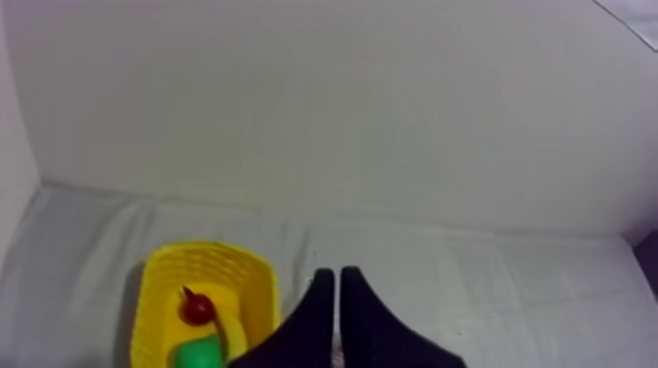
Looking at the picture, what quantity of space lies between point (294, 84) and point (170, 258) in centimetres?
32.7

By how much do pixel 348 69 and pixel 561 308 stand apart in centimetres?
71.0

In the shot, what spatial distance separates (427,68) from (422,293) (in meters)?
0.42

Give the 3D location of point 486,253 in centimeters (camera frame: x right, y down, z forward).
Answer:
(36.1, 15.3, 80.8)

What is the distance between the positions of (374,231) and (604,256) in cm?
73.6

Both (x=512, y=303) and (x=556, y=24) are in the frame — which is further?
(x=512, y=303)

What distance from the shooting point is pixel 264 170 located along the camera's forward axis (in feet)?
2.26

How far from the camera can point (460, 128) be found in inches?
25.63

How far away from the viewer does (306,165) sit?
27.10 inches

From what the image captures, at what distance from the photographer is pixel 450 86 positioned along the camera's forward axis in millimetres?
589

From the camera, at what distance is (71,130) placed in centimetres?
58.3

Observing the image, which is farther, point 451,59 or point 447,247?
point 447,247

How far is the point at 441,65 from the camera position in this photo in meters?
0.56

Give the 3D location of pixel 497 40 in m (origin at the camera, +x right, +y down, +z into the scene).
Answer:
(0.270, -0.234, 0.529)

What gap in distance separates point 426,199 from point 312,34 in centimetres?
42.1

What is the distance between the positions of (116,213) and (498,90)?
2.465 ft

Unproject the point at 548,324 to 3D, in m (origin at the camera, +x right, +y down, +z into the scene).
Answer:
(0.484, 0.301, 0.691)

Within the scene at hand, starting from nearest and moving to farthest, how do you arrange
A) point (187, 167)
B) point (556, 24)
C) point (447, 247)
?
point (556, 24), point (187, 167), point (447, 247)

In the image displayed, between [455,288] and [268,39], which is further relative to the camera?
[455,288]

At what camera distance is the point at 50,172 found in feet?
2.10

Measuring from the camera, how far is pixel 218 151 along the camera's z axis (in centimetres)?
64.9

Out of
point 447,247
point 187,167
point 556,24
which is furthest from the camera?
point 447,247

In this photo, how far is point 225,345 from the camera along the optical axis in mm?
529
